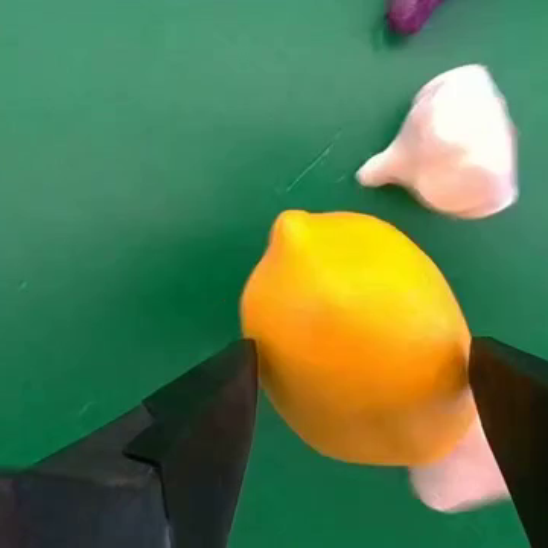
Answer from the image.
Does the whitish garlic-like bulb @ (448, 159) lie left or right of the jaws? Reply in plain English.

The whitish garlic-like bulb @ (448, 159) is positioned to the gripper's right.

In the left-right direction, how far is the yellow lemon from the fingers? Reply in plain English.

Compared with the fingertips, the yellow lemon sits off to the side by 0.2 cm left.

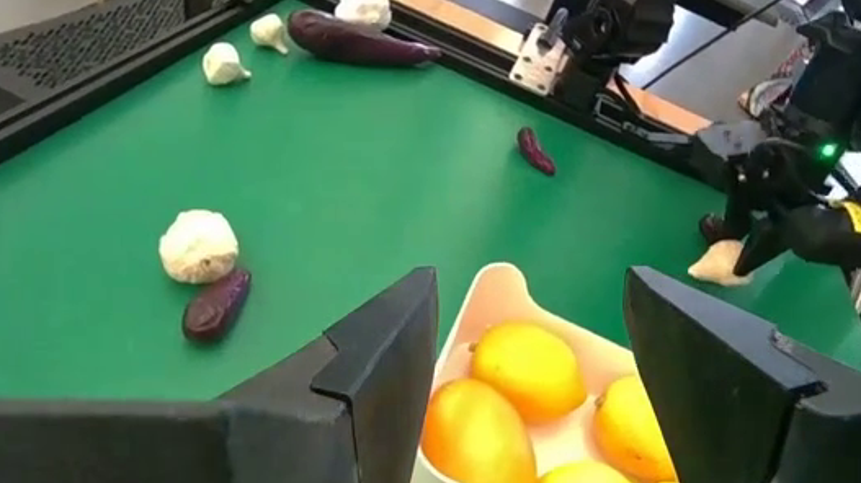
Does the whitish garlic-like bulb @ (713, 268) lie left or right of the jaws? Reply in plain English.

The whitish garlic-like bulb @ (713, 268) is positioned to the gripper's right.

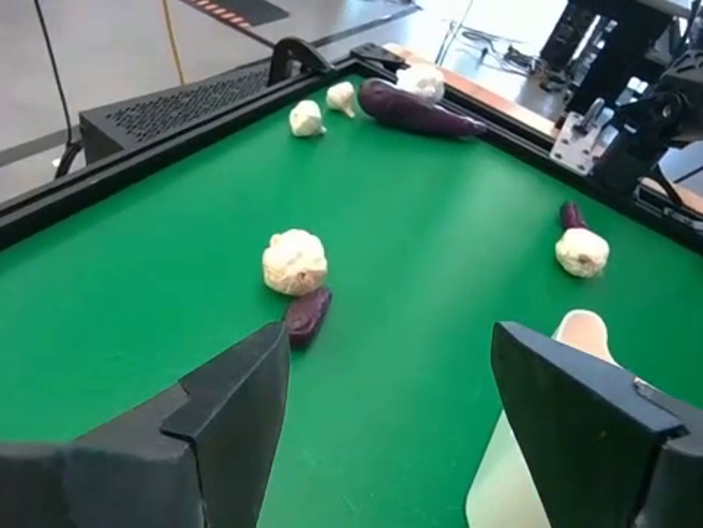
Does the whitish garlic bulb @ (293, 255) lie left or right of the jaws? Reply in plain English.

The whitish garlic bulb @ (293, 255) is positioned to the gripper's left.

